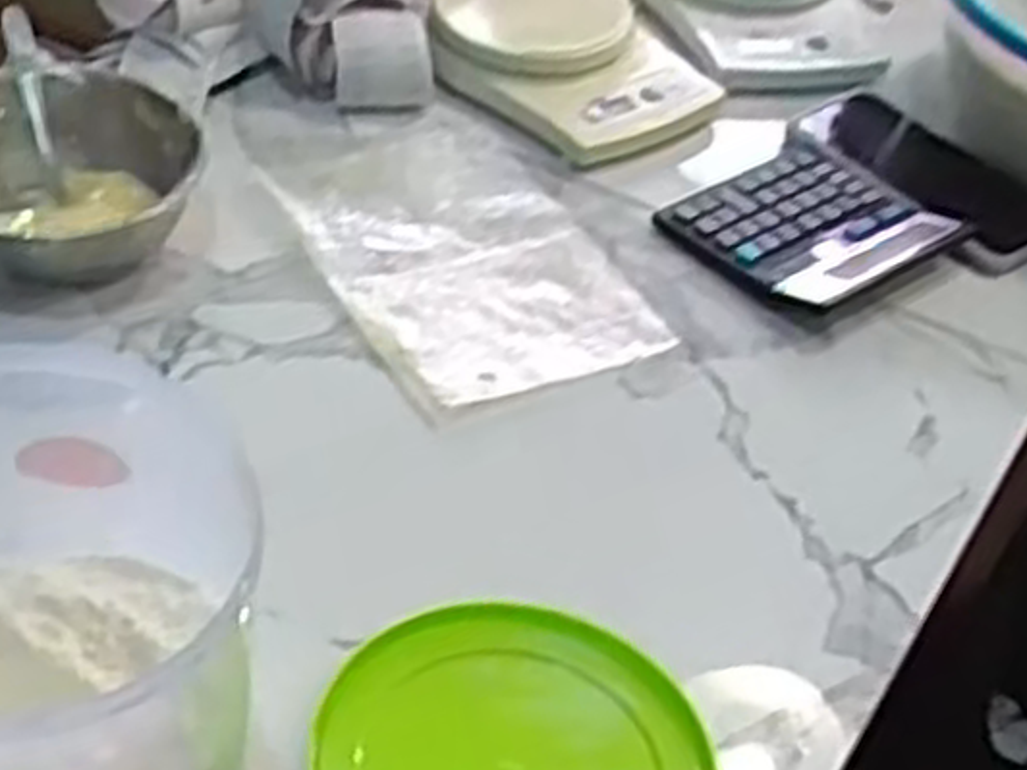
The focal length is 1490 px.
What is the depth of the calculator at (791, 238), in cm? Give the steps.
Edges: (654, 215), (966, 236)
Physical span ~ 18.1 cm
Span in the image = sqrt((966 - 654)**2 + (236 - 215)**2) = 313 px
Depth = focal length * physical span / span in the image = 1490 * 18.1 / 313 = 86.2 cm
